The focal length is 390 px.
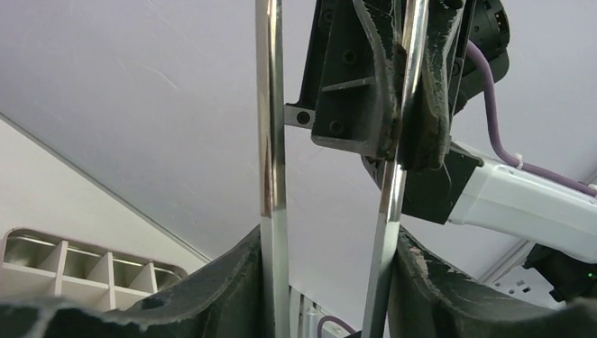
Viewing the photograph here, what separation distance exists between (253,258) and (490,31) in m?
0.22

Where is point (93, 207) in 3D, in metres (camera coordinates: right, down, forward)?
(-0.271, 0.052, 0.543)

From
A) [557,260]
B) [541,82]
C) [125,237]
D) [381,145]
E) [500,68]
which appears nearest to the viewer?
[381,145]

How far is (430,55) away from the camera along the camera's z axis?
0.380 ft

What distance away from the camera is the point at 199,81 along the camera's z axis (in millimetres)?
631

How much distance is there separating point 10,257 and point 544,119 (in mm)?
721

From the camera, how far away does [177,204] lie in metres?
0.69

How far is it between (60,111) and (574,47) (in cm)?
81.8

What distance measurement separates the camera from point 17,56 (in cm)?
63.1

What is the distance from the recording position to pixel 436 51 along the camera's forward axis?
0.386ft

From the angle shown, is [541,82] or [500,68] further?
[541,82]

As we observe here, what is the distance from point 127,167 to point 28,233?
1.005ft

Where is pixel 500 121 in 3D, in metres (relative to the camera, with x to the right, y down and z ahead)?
(0.335, -0.079, 0.615)

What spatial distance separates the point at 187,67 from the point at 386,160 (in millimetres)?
575

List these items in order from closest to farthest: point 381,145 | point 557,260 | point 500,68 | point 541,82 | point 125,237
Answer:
1. point 381,145
2. point 500,68
3. point 557,260
4. point 125,237
5. point 541,82

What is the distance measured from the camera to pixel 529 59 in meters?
0.58

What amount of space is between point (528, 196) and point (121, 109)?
23.33 inches

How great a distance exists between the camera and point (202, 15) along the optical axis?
1.984ft

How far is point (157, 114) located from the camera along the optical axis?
0.65 m

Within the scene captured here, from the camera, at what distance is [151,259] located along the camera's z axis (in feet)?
1.47

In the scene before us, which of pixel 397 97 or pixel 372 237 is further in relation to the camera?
pixel 372 237

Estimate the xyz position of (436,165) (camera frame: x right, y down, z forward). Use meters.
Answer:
(0.037, -0.001, 0.100)

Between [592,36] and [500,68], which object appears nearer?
[500,68]
